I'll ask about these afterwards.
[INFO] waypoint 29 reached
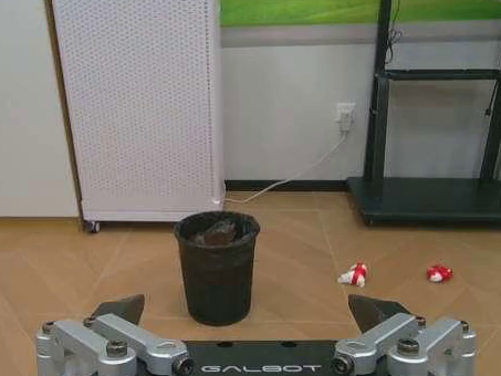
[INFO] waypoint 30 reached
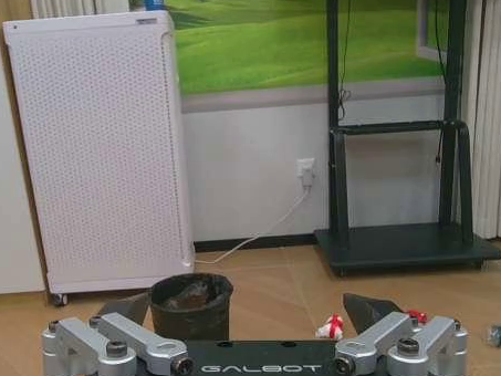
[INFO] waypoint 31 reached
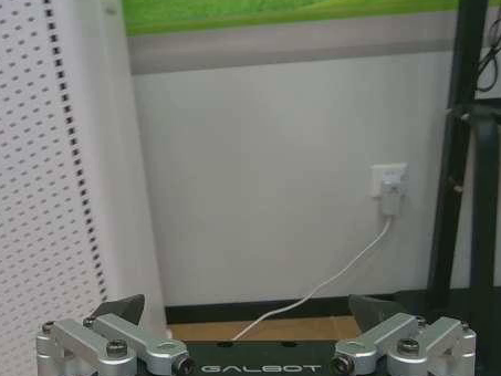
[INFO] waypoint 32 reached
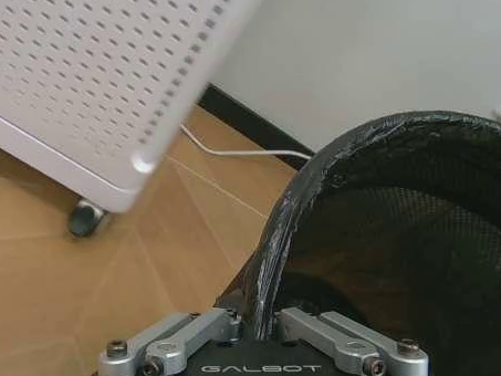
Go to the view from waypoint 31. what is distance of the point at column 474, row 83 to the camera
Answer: 3.0 ft.
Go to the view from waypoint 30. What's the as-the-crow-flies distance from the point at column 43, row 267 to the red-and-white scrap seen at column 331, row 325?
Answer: 3.6 ft.
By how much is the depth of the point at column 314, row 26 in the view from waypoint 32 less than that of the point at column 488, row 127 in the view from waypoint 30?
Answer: 3.7 ft.
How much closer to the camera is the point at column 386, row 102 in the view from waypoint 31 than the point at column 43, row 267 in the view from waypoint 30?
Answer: 2.0 ft.
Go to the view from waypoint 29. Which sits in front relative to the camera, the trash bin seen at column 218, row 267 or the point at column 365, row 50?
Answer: The trash bin seen at column 218, row 267.
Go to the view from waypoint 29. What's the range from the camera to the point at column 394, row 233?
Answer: 5.8 ft.
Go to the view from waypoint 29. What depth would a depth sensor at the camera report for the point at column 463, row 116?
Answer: 6.7 ft.
